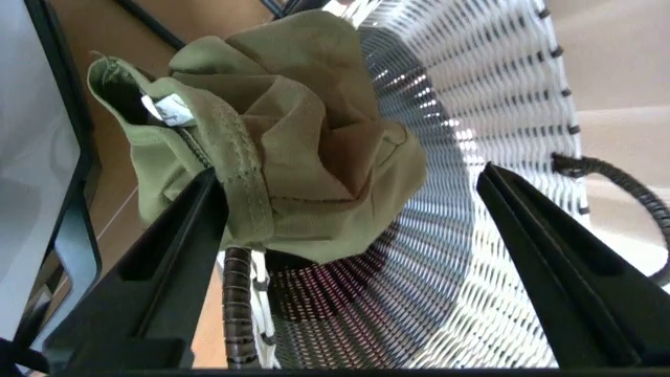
Operator: Which is farther out, the spot at [174, 20] or the spot at [623, 145]? Answer in a sentence.
Robot: I'd go with the spot at [174, 20].
Operator: From the camera's point of view, is the spot at [81, 25] more than 0.8m away?
Robot: nope
Operator: Measure how much further back the spot at [143, 58] is relative to the spot at [623, 218]. Answer in a sentence.
Robot: My estimate is 0.168m.
